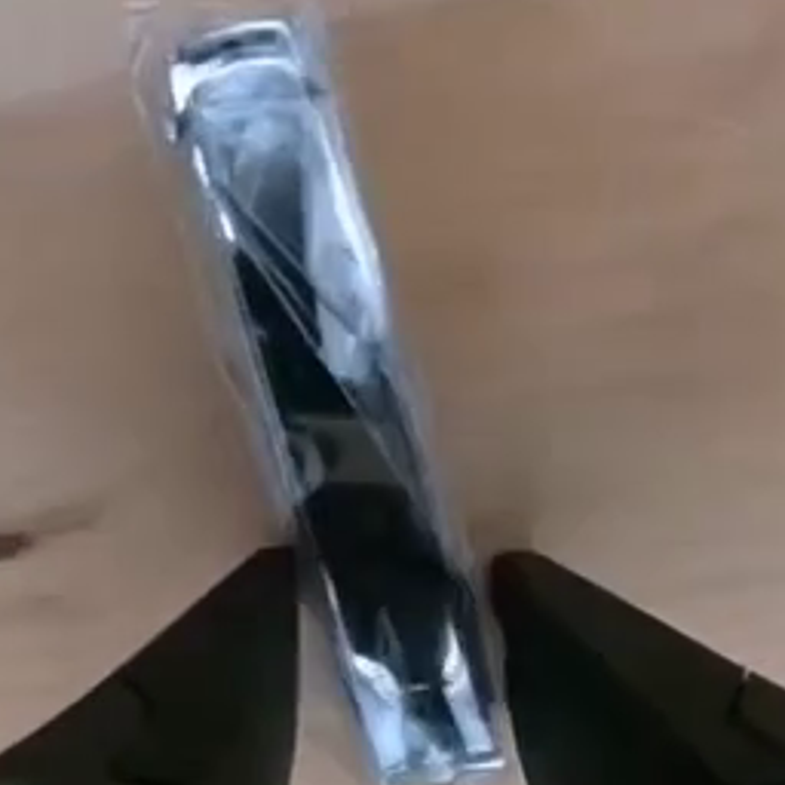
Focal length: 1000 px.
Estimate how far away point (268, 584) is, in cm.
9.5
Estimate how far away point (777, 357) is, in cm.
10.1
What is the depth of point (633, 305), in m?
0.099
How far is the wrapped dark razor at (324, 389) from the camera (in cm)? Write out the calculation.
Actual span ≈ 8.2 cm
Opposite edges: (218, 26), (440, 782)
Span in the image = √((440 - 218)² + (782 - 26)²) = 788 px
Distance from the camera = focal length · actual span / span in the image = 1000 · 8.2 / 788 = 10.4 cm
